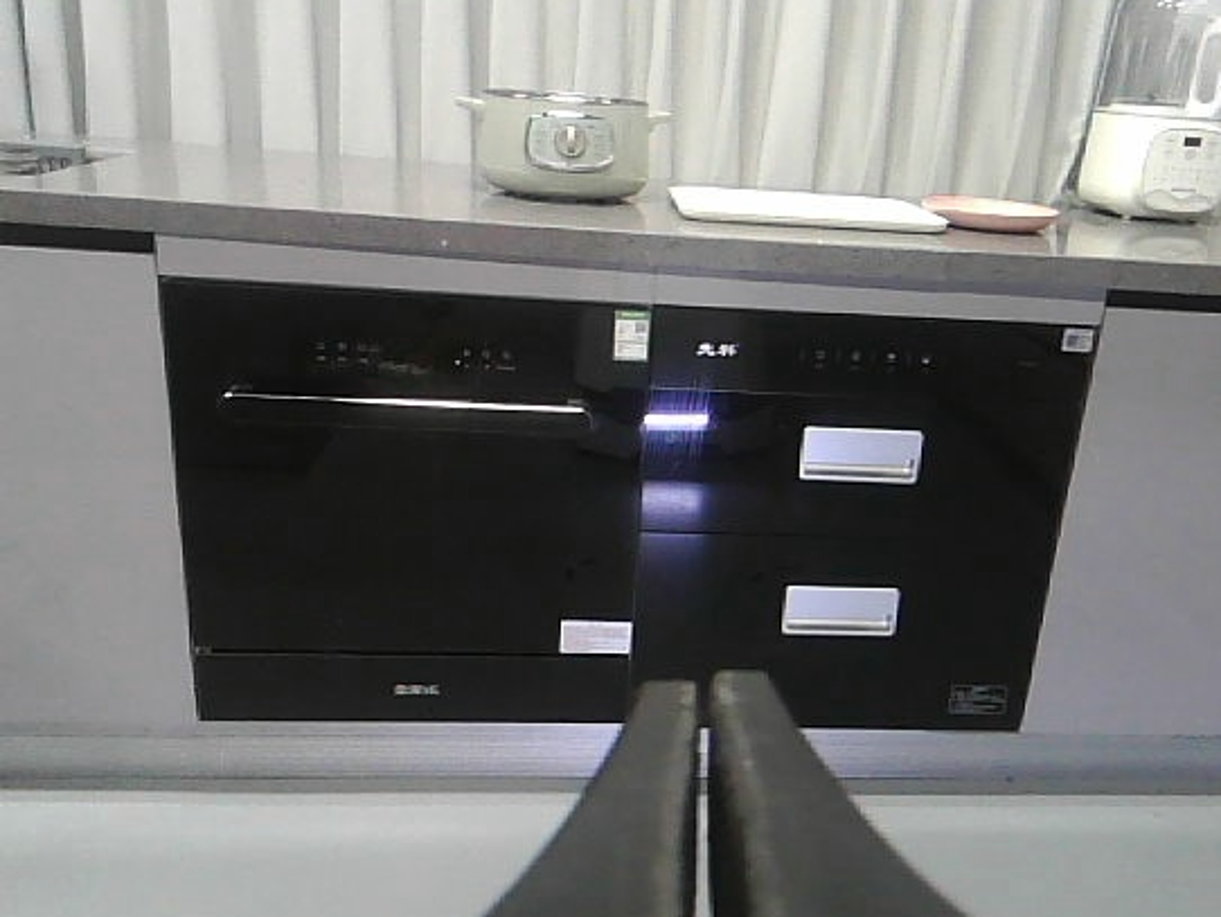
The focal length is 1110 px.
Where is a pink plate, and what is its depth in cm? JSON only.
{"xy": [990, 210], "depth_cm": 167.1}
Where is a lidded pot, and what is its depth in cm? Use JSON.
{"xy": [566, 143], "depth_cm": 148.0}
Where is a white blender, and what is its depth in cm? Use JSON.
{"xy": [1163, 100], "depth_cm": 185.4}
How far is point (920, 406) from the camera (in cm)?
147.6
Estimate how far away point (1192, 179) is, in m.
1.815
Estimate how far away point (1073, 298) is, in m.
1.439
